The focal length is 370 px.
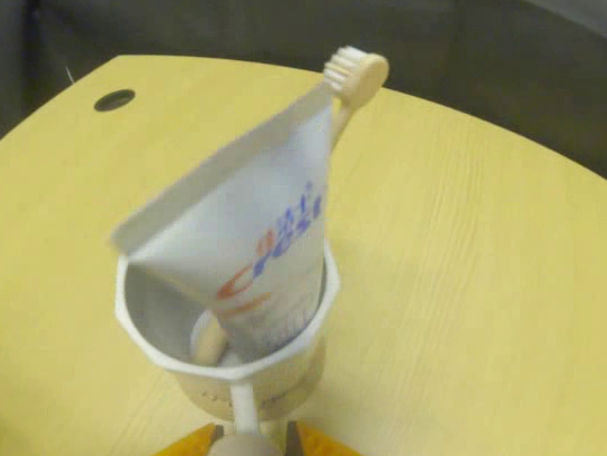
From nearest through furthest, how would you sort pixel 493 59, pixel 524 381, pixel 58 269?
pixel 524 381 < pixel 58 269 < pixel 493 59

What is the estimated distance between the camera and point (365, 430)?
165 mm

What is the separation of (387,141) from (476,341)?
0.209m

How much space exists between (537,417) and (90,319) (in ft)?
1.003

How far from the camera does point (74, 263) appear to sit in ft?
0.749

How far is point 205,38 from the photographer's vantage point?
1.499ft

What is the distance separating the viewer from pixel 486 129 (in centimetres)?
34.4

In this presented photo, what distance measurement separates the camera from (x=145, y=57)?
0.466 metres

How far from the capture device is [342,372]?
0.187 metres

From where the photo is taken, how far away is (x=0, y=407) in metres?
0.152

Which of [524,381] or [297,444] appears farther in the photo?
[524,381]

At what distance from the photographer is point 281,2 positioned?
0.372 m

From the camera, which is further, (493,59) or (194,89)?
(194,89)

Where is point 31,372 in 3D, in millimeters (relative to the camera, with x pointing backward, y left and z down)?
(-172, 183, 107)

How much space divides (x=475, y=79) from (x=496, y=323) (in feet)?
1.008

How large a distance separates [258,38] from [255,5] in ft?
0.192

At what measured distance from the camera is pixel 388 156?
11.93 inches

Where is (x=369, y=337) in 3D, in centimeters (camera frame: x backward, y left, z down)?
(-20.2, -4.1, 7.2)

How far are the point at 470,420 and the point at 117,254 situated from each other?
0.877 ft

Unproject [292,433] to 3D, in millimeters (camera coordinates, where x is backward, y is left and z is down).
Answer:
(-129, 2, 98)

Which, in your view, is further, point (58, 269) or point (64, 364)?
point (58, 269)

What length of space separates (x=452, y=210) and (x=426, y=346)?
0.126m

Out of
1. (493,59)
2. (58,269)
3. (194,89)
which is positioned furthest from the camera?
(194,89)
